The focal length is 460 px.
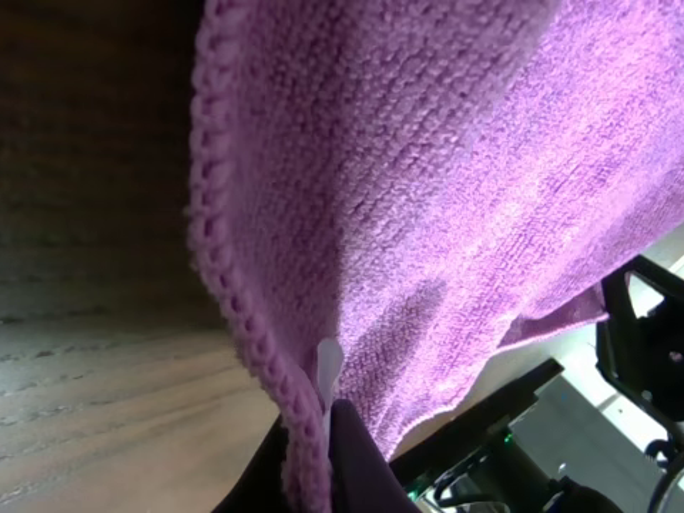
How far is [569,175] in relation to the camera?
145mm

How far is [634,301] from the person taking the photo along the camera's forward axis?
0.263 metres

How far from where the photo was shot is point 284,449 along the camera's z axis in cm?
6.9

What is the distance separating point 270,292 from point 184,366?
0.079ft

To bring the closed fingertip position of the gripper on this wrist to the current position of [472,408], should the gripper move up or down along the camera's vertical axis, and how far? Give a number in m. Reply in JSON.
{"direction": "down", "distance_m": 0.110}

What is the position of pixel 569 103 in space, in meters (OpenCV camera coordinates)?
(0.053, -0.036, 0.112)

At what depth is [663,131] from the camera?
0.548 feet

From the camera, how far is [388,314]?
12.4 centimetres

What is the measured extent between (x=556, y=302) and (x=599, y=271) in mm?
33

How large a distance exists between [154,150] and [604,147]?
14.0 cm

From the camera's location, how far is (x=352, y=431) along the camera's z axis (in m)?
0.077

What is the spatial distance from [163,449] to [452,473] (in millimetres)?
378

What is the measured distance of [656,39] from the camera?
11.8 cm

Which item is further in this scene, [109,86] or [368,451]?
[368,451]

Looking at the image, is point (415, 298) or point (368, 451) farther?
point (415, 298)

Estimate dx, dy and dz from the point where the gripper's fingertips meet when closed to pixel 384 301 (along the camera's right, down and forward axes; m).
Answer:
(0.017, -0.023, 0.022)

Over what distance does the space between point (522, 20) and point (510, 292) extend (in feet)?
0.378

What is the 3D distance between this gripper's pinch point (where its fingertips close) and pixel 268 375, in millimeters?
31

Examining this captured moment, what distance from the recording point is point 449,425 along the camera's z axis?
0.421 m

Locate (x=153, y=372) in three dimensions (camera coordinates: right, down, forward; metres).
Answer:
(-0.035, 0.022, 0.084)

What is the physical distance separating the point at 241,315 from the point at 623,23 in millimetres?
104

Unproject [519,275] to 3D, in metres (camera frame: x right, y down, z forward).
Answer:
(0.064, 0.007, 0.171)

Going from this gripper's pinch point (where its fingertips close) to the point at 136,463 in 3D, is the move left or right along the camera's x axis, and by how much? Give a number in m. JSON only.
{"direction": "left", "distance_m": 0.042}

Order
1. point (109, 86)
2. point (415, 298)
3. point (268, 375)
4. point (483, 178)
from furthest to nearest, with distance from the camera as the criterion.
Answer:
point (415, 298) → point (483, 178) → point (268, 375) → point (109, 86)

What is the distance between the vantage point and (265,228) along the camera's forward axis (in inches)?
2.88

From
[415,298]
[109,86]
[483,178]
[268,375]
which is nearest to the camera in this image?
[109,86]

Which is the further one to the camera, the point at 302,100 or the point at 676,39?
the point at 676,39
